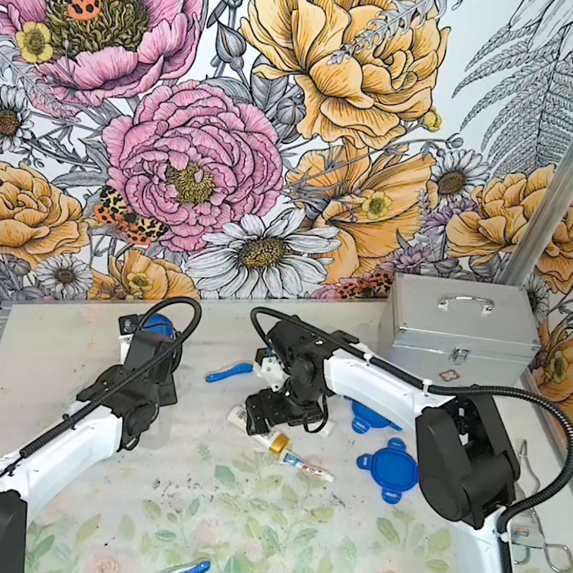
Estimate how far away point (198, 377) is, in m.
1.100
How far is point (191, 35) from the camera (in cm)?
84.7
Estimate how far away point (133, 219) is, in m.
1.101
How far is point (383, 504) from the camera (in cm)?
93.0
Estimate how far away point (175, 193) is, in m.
1.059
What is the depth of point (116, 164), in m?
1.010
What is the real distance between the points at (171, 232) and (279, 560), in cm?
67.5
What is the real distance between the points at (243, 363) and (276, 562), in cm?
40.8
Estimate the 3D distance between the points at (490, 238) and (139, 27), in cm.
81.4
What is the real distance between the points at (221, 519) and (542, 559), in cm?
52.7
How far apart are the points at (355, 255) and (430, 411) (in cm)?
66.8
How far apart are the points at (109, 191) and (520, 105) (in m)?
0.759
